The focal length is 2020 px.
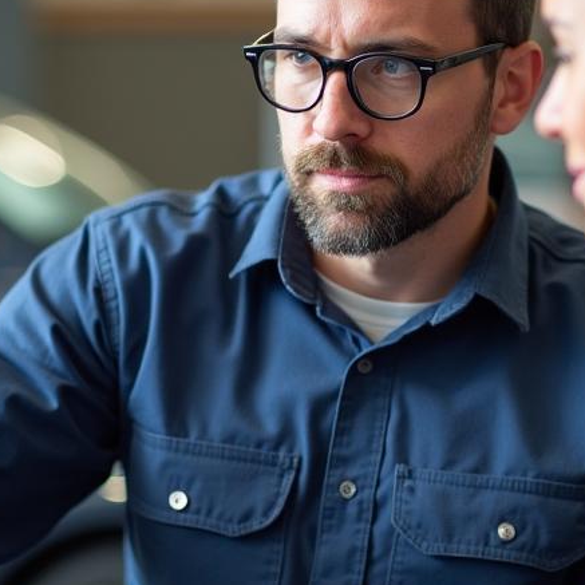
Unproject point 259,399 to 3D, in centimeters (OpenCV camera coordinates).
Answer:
(-4, 12, 222)

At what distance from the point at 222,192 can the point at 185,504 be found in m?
0.41

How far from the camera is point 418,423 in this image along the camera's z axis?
7.12ft

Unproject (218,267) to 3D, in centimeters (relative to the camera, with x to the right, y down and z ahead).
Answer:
(-8, -3, 229)

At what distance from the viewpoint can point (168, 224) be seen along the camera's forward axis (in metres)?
2.33

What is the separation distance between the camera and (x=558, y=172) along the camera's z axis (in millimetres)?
9569

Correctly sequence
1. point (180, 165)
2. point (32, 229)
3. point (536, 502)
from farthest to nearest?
point (180, 165), point (32, 229), point (536, 502)

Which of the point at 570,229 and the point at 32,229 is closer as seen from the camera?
the point at 570,229

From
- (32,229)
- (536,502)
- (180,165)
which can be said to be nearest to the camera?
(536,502)

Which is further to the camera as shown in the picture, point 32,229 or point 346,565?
point 32,229

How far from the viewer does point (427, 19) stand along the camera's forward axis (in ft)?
7.05

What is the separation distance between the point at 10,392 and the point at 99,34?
11.5 meters

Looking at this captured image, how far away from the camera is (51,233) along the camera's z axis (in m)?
6.57

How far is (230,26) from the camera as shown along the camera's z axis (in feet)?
44.6

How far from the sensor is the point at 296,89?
215 cm

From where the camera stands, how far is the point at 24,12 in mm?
13317

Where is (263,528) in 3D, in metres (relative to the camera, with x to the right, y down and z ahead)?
(-0.03, 0.25, 2.15)

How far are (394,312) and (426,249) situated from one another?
8 centimetres

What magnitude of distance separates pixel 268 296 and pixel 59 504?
0.34m

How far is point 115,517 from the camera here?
4378 millimetres

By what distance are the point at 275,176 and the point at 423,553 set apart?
0.55 m

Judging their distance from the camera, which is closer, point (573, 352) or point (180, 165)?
point (573, 352)
